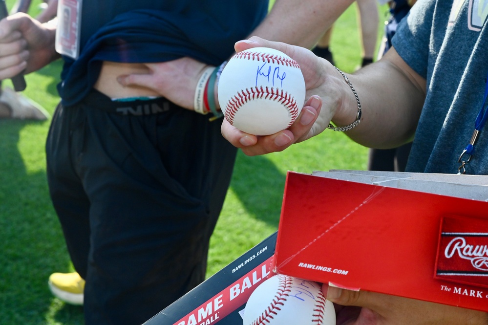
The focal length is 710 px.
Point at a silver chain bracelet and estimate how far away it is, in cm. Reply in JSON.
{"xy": [358, 108], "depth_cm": 63.8}
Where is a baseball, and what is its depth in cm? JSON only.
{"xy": [261, 91], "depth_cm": 60.5}
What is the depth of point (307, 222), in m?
0.50
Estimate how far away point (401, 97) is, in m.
0.67
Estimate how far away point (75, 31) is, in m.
0.75
